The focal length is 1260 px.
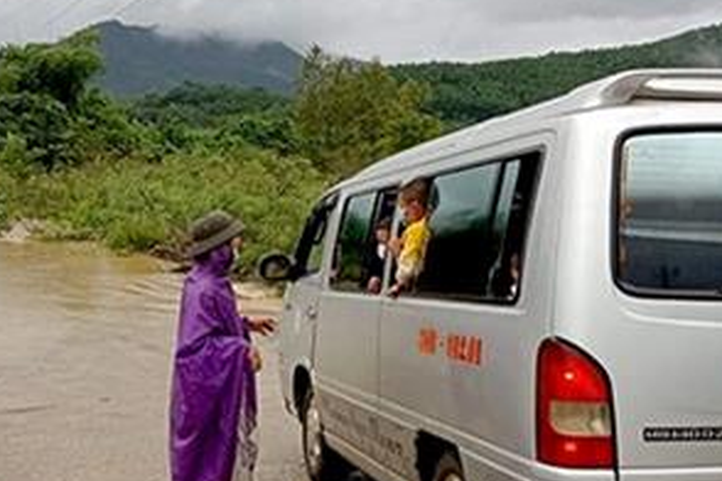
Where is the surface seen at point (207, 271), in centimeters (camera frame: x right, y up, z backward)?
(-68, -14, -554)

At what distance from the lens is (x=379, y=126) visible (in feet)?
136

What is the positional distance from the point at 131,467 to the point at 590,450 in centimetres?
496

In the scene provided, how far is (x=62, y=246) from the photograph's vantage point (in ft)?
111

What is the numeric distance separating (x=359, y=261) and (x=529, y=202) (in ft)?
7.29

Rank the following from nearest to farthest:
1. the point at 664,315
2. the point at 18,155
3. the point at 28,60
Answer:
the point at 664,315
the point at 18,155
the point at 28,60

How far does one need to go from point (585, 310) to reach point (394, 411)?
180 cm

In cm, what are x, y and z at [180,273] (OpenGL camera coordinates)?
(-374, -69, -2596)

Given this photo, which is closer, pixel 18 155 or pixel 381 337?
pixel 381 337

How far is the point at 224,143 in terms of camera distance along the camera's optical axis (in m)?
49.5

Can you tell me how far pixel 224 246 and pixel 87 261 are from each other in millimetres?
23925

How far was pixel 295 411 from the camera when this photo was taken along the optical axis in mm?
7792

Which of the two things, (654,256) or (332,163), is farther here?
(332,163)

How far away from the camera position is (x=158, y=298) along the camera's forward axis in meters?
20.8

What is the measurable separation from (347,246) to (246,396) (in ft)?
4.63

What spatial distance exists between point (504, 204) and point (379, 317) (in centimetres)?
138

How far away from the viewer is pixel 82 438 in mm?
9301

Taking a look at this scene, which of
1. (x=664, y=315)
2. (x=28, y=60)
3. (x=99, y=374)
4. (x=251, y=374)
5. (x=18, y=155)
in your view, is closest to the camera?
(x=664, y=315)

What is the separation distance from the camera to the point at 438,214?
210 inches

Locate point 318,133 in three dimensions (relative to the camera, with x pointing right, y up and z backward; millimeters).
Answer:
(-1489, 3693, -43513)

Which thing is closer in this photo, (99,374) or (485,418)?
(485,418)

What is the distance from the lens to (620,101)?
4158mm

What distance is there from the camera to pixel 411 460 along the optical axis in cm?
531
